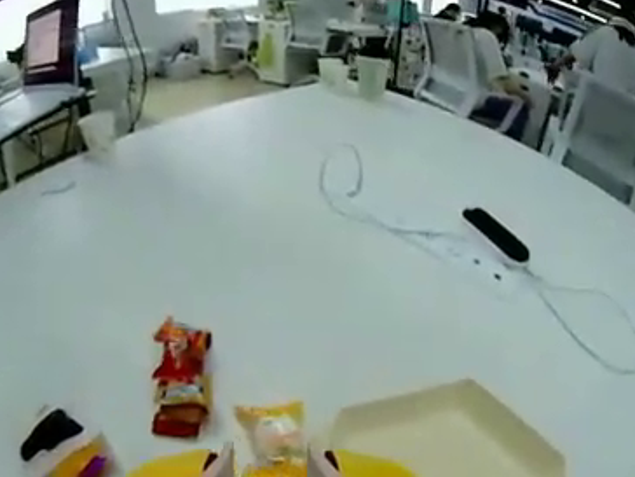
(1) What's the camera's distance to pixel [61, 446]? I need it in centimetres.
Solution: 17.3 cm
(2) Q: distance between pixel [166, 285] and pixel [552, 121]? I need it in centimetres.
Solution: 186.5 cm
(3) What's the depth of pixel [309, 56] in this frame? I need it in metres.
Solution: 3.561 m
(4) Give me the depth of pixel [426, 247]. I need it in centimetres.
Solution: 44.3 cm
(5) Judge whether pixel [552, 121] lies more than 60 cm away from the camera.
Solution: yes
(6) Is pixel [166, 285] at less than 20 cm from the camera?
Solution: no
